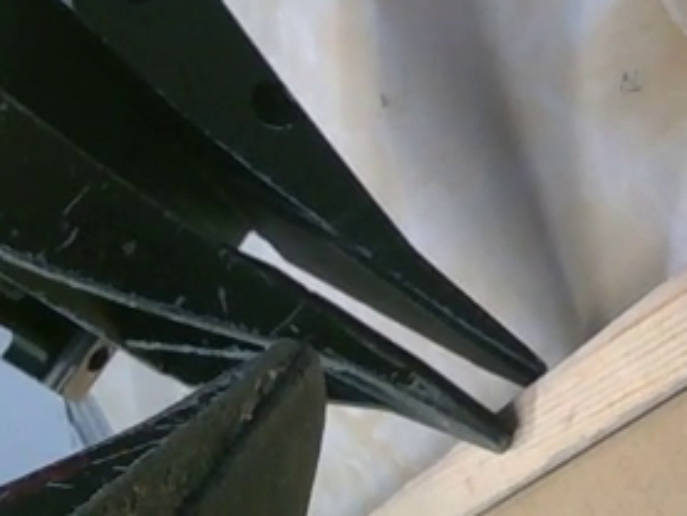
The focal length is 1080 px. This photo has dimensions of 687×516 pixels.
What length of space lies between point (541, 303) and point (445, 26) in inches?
2.61

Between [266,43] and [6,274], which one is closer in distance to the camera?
[6,274]

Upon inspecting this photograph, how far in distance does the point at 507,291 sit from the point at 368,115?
0.069 meters

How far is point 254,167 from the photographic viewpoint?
0.199m

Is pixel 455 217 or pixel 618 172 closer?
pixel 618 172

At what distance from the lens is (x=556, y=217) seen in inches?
8.75

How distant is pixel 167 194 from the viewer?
0.691 ft

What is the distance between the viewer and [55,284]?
0.207 meters

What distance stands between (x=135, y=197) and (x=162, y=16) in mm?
30

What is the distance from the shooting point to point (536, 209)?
0.749 ft

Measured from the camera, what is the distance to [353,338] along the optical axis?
203 mm

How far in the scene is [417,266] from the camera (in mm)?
211

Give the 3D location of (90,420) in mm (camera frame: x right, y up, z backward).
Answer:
(-170, -113, -824)

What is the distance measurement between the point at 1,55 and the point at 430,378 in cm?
9.2

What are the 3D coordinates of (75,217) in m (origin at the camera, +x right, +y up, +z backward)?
(-0.041, 0.007, -0.184)

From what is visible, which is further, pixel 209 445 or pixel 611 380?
pixel 611 380

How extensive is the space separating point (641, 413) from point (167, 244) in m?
0.087

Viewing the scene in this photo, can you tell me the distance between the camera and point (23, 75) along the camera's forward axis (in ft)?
0.614

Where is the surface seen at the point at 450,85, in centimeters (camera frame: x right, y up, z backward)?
(2.5, 4.0, -24.8)

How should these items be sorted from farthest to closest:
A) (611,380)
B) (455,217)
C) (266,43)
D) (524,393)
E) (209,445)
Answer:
(266,43), (455,217), (524,393), (611,380), (209,445)

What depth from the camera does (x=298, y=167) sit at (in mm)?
202

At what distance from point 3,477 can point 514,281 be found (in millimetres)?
766

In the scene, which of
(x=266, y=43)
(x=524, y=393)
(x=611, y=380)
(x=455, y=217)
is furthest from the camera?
(x=266, y=43)
